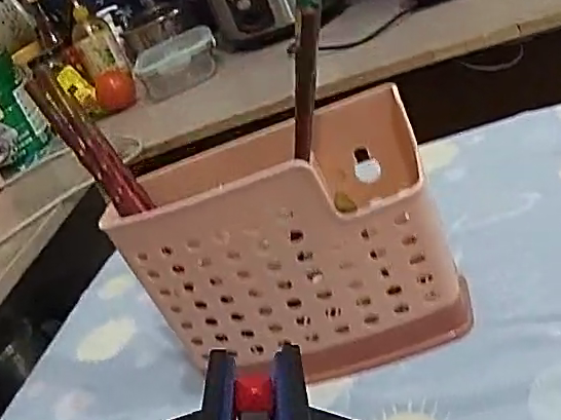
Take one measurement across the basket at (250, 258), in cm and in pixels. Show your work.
Actual span: about 16.1 cm
Edges: (242, 138), (327, 378)
Span in pixels = sqrt((327 - 242)^2 + (378 - 138)^2) = 255 px
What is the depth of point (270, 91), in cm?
87.1
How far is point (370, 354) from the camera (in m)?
0.39
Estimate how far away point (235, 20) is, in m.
1.09
